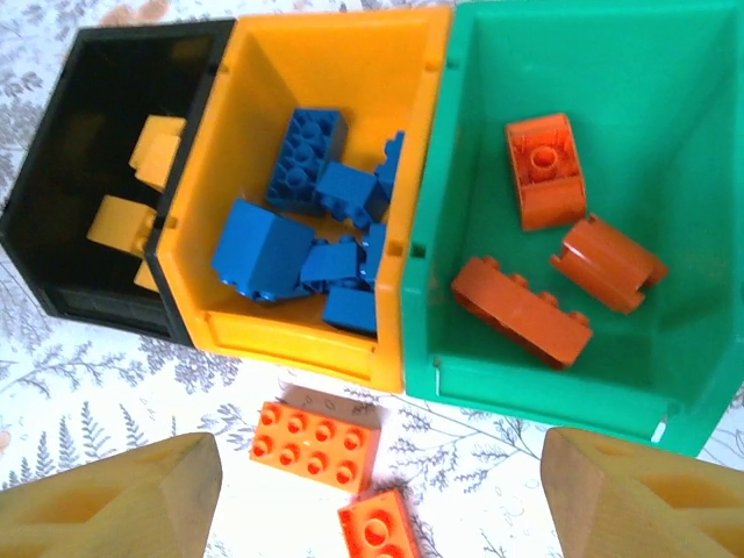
Q: A list of the two items meant to run from left to right was accidentally written right to left. Which item heads that mistaken list, the blue lego at pixel [352, 194] or the orange lego at pixel [546, 165]?
A: The orange lego.
Q: A crop window is centered on the orange lego at pixel [546, 165]. To re-center it on the blue studded plastic brick at pixel [262, 252], which way should it slide, right or left?
A: Left.
Q: Looking from the bottom of the picture upward, is the orange lego at pixel [546, 165] seen earlier than the blue studded plastic brick at pixel [262, 252]?
A: No.
Q: Reading the image from its top edge downward, does the blue studded plastic brick at pixel [262, 252] come after the orange lego at pixel [546, 165]?
A: Yes.
